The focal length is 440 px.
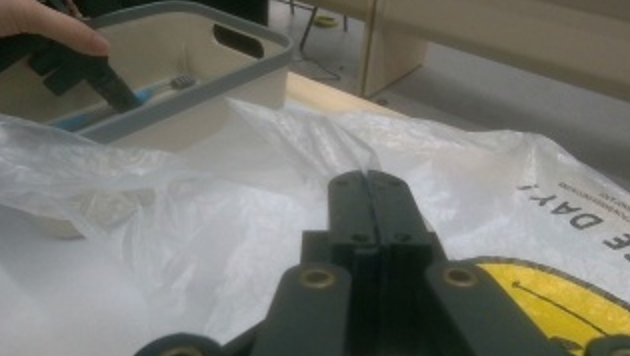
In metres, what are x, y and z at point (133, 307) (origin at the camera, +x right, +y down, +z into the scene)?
(-0.116, 0.083, 0.280)

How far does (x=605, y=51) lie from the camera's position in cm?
130.7

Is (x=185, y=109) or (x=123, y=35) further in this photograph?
(x=123, y=35)

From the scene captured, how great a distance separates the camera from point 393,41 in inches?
73.87

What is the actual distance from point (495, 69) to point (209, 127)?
2.24 m

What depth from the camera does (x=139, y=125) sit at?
0.31 meters

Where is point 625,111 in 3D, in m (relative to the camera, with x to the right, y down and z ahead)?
(1.473, -0.318, 2.017)

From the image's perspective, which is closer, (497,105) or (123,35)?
(123,35)

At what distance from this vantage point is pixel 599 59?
4.362ft

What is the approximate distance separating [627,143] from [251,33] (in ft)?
6.33

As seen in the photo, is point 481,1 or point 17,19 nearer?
point 17,19

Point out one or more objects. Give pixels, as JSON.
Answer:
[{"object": "plastic bag", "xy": [505, 187]}]

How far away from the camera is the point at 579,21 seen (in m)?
1.30

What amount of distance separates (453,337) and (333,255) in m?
0.03

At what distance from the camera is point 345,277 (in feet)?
0.23

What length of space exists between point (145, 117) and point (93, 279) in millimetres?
116

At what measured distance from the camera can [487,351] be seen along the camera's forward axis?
5.3 centimetres

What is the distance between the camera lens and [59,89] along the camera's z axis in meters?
0.37
